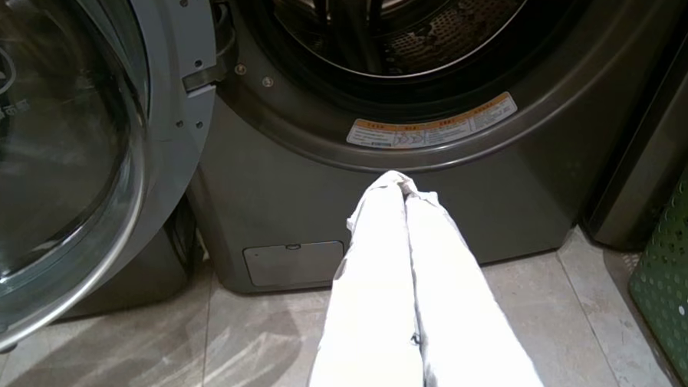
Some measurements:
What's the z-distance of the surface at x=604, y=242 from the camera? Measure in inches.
38.3 in.
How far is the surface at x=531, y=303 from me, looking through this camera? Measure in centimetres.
90.6 cm.
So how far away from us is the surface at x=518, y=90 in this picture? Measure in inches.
28.1 in.
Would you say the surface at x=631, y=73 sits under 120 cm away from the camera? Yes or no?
Yes.
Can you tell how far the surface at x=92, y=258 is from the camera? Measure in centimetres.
43.4 cm.
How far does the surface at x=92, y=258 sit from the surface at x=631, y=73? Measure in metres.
0.699 m.
